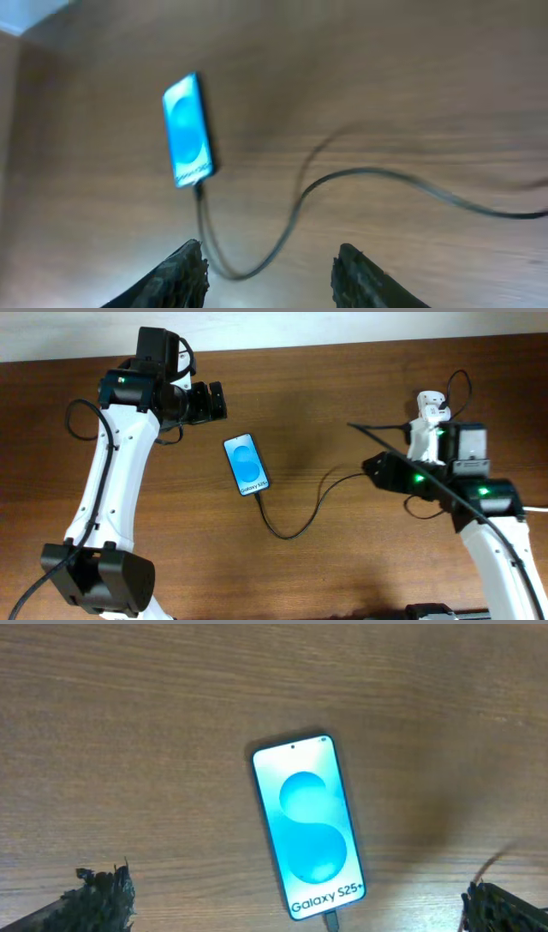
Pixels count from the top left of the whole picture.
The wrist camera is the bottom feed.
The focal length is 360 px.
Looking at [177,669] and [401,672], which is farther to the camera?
[401,672]

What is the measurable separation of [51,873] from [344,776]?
252 millimetres

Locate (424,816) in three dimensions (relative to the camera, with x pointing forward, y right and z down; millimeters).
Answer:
(351, 151, 39)

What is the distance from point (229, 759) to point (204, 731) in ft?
0.10

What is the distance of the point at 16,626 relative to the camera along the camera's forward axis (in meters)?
0.28

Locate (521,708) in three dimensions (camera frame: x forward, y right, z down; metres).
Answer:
(0.365, 0.267, -0.075)

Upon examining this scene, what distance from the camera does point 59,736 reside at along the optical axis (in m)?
0.29

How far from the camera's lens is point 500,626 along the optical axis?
1.164 ft

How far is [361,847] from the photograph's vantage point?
341mm

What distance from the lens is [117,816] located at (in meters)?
0.30

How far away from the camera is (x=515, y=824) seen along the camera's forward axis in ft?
1.22

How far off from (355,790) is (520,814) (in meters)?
0.20

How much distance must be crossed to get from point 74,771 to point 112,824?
0.05 metres

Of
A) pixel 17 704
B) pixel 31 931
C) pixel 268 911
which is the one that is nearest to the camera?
pixel 31 931

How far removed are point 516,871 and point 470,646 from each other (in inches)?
9.72

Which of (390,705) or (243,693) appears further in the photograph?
(390,705)

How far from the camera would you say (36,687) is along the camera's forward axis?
0.29m

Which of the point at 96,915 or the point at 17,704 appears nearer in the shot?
the point at 96,915

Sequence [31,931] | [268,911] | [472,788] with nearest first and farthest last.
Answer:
[31,931] → [268,911] → [472,788]

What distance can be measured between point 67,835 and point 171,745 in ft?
0.34

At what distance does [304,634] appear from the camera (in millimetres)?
320

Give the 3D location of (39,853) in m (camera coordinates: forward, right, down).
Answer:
(0.296, -0.180, 0.058)

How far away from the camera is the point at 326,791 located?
1.052 ft
